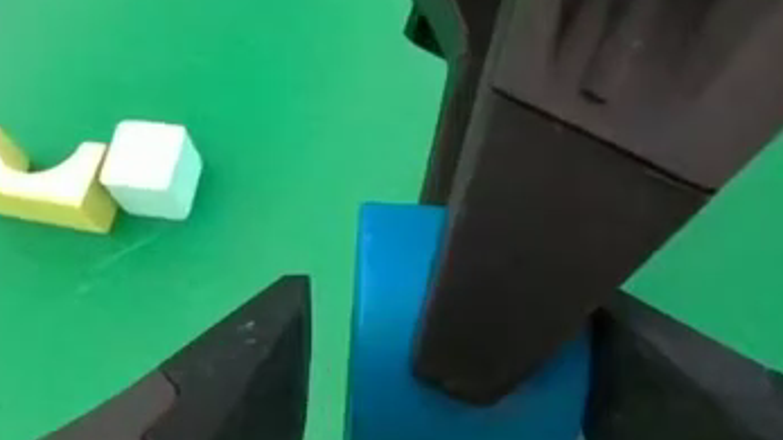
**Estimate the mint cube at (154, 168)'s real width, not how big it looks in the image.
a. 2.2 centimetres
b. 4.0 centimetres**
b

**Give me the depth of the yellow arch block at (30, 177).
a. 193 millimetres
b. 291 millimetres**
b

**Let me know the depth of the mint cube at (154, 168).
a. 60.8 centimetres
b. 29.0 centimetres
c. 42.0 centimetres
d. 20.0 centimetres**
b

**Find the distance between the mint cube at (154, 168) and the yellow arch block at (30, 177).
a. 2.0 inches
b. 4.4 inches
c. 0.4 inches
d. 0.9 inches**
a

